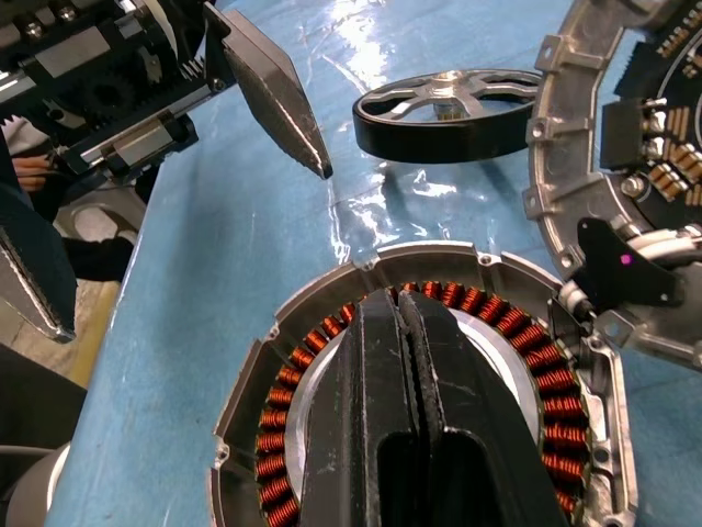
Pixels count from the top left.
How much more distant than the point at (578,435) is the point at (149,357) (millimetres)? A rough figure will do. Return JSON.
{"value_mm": 93}
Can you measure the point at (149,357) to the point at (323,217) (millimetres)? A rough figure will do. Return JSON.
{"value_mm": 94}
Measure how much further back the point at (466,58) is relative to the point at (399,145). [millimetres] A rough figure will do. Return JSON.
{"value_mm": 86}
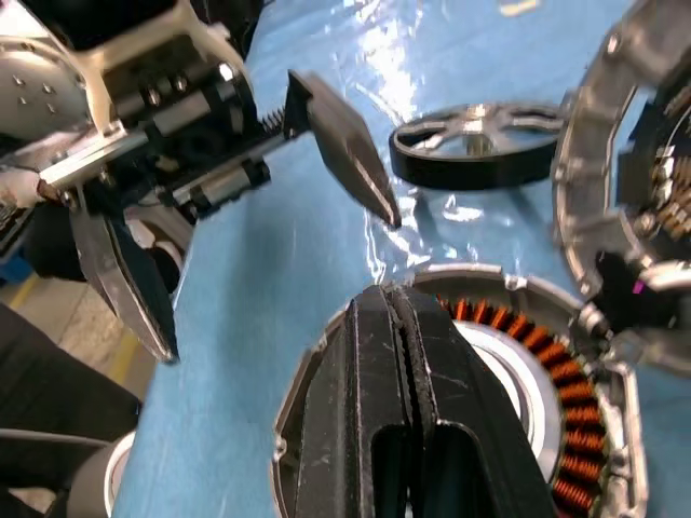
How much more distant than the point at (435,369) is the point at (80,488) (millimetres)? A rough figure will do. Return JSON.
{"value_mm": 219}
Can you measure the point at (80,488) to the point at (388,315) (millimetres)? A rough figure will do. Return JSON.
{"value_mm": 308}
